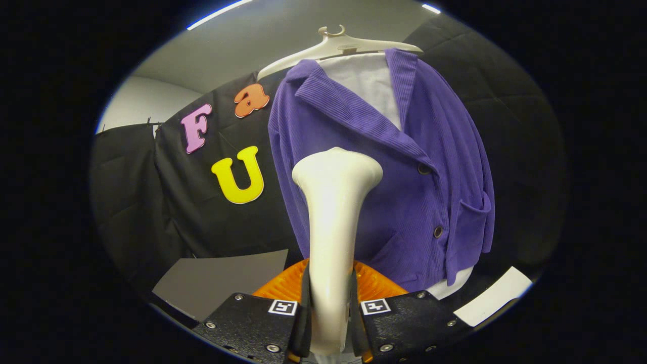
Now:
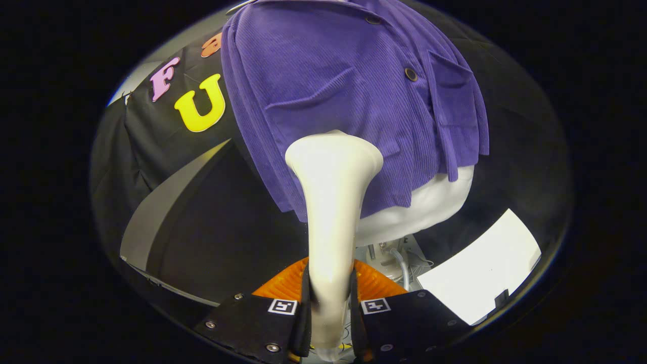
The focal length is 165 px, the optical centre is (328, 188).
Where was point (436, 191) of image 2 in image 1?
[442, 292]
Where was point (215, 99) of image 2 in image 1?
[253, 175]
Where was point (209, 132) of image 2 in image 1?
[247, 205]
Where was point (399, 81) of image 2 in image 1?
[430, 241]
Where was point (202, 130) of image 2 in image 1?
[241, 203]
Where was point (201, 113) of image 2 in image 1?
[239, 186]
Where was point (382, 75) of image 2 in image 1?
[420, 237]
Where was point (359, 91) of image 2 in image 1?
[401, 248]
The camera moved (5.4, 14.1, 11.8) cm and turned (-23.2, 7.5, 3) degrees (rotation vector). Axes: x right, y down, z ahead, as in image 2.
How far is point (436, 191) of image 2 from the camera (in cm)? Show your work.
Same point in image 1: (442, 292)
Lens distortion: too large to triangulate
Depth ≈ 24.7 cm
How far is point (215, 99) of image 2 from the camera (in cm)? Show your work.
Same point in image 1: (253, 175)
Lens distortion: too large to triangulate
Depth ≈ 54.8 cm
